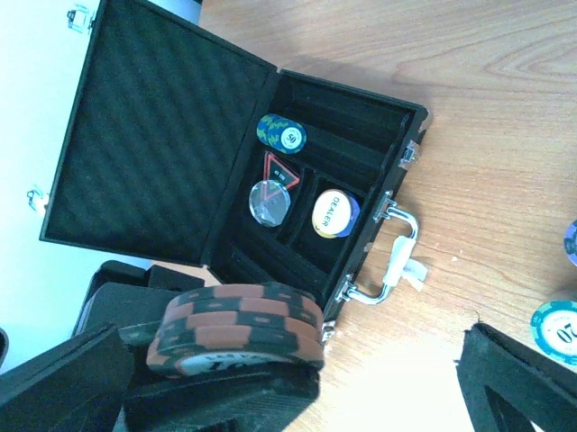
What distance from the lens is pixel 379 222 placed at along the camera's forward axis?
370 millimetres

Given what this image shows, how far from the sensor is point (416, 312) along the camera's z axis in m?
0.346

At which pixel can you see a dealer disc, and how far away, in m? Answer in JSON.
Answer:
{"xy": [335, 213], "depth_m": 0.385}

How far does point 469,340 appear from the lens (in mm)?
87

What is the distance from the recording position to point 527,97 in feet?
0.978

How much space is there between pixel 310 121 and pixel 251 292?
1.243ft

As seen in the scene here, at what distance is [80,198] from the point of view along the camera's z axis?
0.420 meters

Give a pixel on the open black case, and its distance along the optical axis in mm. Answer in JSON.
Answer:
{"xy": [180, 135], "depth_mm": 443}

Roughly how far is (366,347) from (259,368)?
0.329 metres

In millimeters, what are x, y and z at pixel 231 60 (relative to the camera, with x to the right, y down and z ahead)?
(-72, -193, 437)

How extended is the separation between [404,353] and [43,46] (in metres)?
0.649

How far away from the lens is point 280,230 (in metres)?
0.444

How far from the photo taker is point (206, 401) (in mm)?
83

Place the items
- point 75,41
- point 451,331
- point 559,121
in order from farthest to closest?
1. point 75,41
2. point 451,331
3. point 559,121

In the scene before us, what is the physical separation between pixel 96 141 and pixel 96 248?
0.136m

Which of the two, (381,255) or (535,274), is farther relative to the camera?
(381,255)

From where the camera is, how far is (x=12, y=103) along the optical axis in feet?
1.689

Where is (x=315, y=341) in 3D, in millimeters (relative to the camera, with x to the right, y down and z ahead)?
(6, 30, 84)

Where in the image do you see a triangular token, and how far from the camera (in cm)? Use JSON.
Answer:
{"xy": [275, 171], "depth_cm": 46.3}

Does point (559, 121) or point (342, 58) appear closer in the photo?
point (559, 121)
